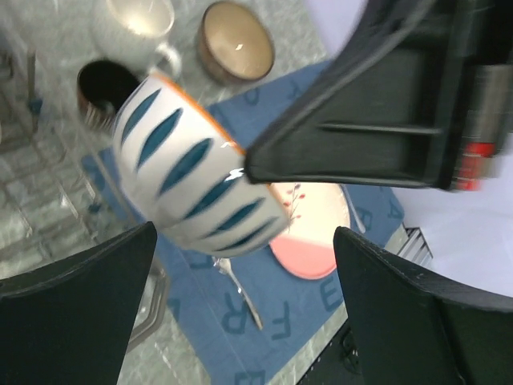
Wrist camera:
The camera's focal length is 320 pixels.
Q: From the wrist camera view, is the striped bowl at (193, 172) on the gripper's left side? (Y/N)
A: Y.
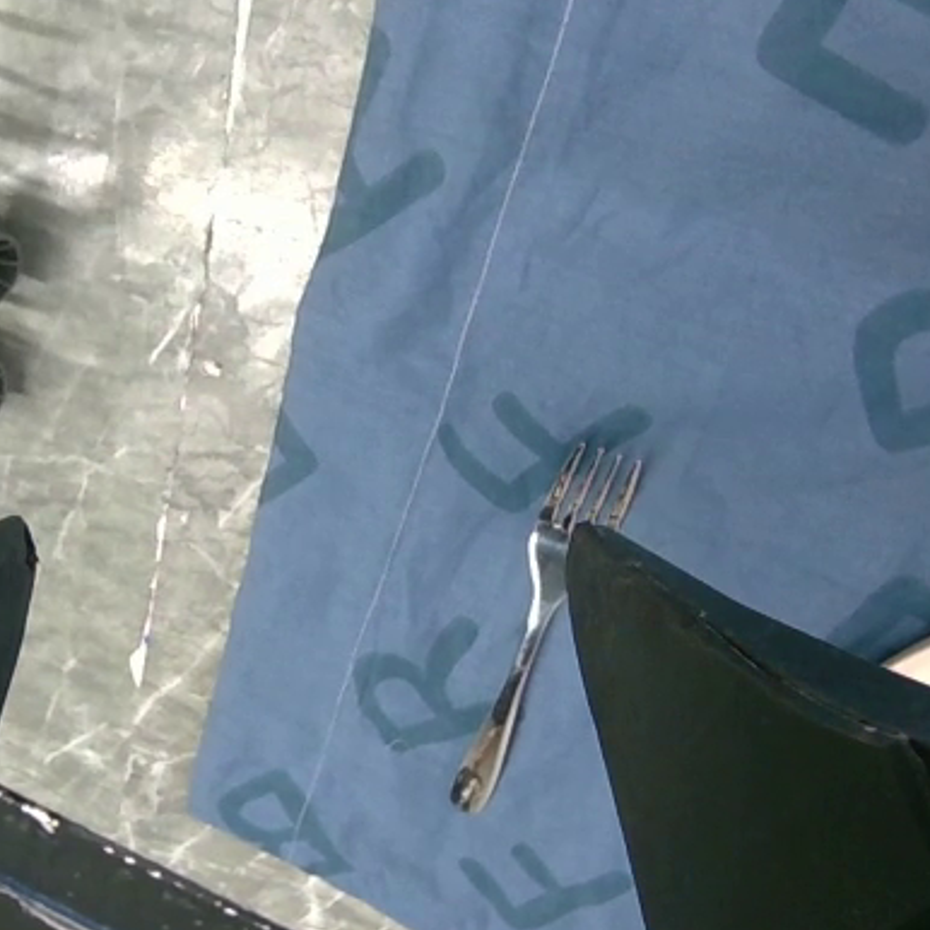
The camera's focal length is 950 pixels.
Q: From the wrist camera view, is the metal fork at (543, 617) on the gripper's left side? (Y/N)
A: N.
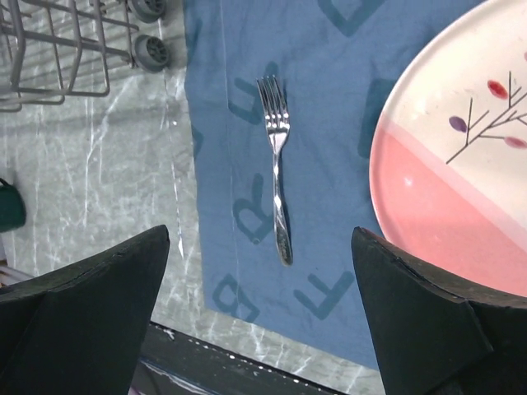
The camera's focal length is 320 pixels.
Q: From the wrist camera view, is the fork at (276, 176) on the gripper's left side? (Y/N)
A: N.
